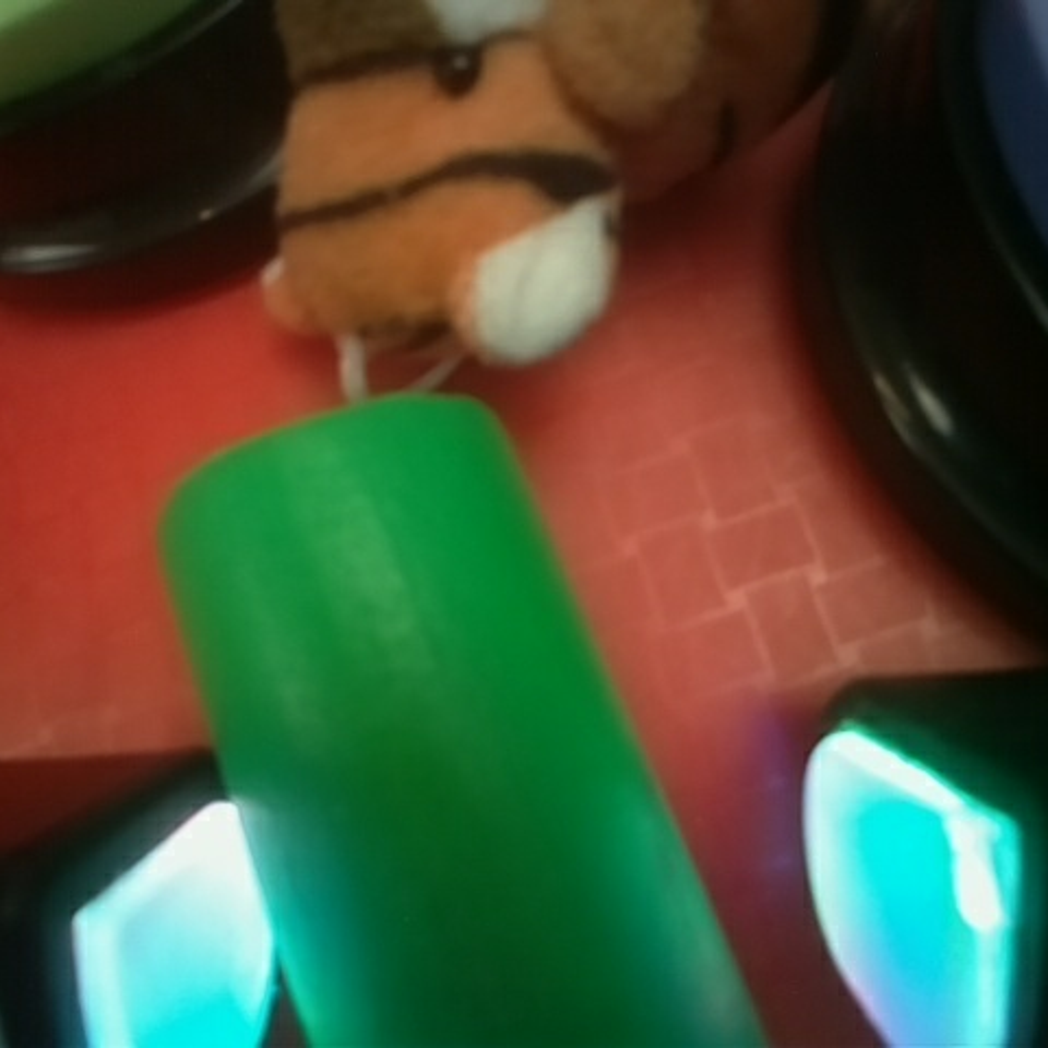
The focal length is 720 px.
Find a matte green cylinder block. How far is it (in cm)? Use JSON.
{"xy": [477, 872], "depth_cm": 4.4}
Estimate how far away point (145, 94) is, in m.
0.061
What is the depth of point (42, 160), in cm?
6.4
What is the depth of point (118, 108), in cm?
6.1
